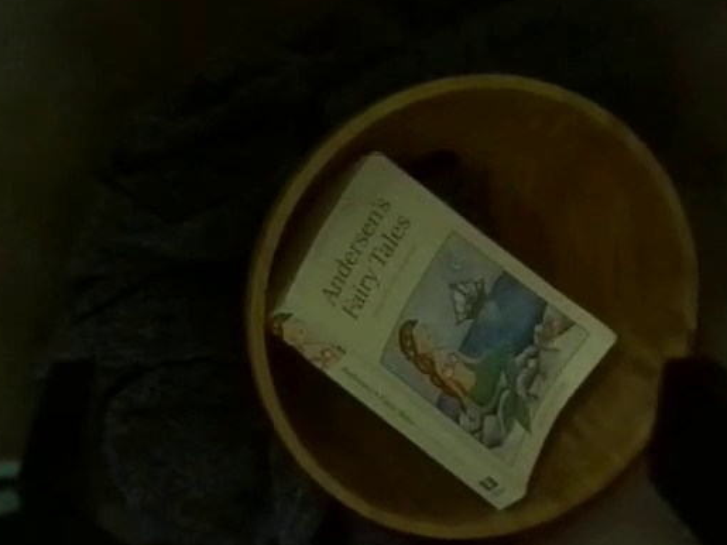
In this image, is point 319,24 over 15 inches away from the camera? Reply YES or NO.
YES.
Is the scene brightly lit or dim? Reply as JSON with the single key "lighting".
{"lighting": "dim"}
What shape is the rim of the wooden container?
The rim of the wooden container is round.
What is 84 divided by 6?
84 divided by 6 is 14.
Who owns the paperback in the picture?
I can't tell who owns the paperback from the photo.
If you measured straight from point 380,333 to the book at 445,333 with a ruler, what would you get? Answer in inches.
Around 1.7 inches.
